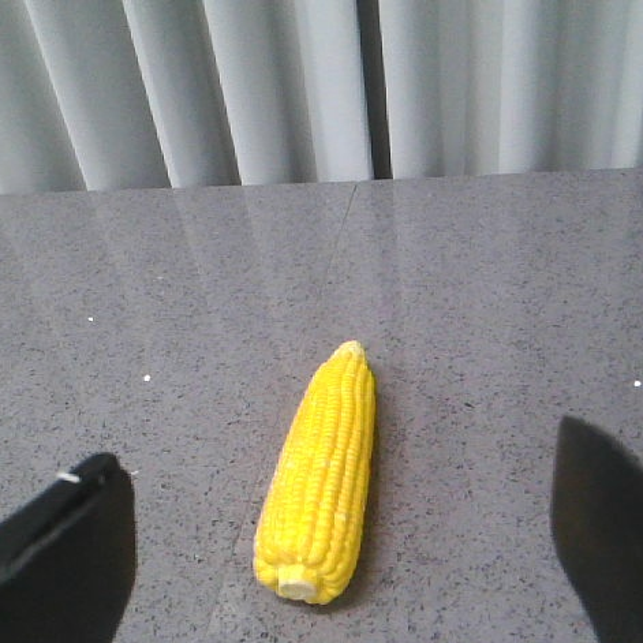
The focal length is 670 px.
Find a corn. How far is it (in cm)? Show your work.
Position in the image: (318, 475)
Edges: (278, 461), (370, 480)
Size in the image = √((370 - 278)² + (480 - 461)²) = 94 px
Actual size ≈ 4.9 cm
Distance = focal length × actual size / size in the image = 670 × 4.9 / 94 = 34.9 cm
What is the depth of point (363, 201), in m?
0.699
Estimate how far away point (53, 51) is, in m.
0.718
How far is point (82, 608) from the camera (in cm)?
9.5
